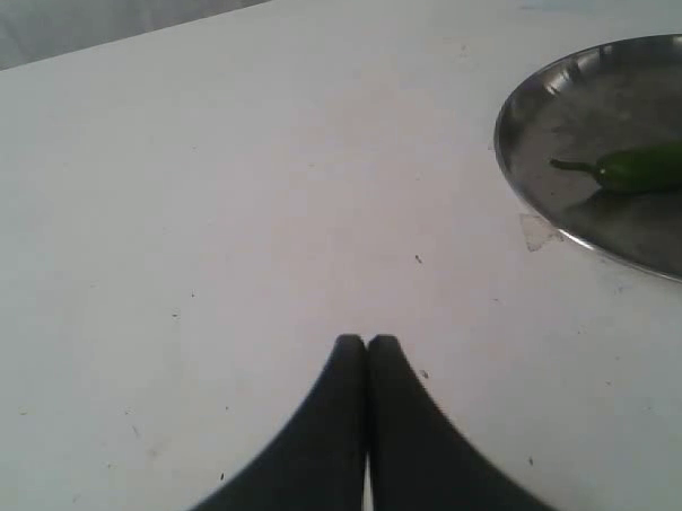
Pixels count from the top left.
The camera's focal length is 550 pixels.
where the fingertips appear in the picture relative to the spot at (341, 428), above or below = Above.
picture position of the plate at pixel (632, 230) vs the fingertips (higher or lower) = Higher.
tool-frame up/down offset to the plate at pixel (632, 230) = Down by 0.034 m.
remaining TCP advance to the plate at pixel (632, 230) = 0.178 m.
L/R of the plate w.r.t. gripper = Right.
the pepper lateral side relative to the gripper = Right.
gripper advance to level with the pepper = 0.199 m.
